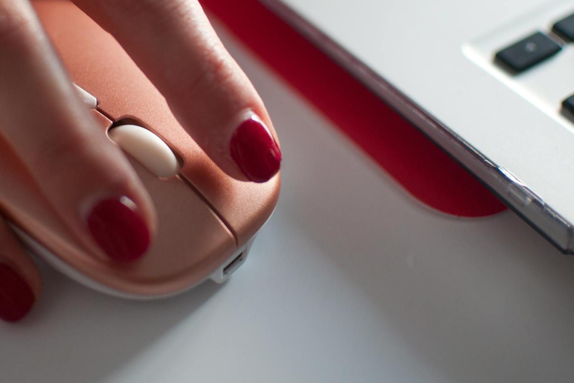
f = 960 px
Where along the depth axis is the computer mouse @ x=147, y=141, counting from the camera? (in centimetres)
21.4cm.
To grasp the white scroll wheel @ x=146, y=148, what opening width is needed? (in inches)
I'd put it at 0.3in.
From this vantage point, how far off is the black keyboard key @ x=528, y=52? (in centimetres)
I'd say 23.7cm.
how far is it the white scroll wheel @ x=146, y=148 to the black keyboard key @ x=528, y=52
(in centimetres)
It comes to 9.9cm.
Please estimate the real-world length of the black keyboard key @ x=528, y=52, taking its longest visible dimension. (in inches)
Somewhere around 0.6in.
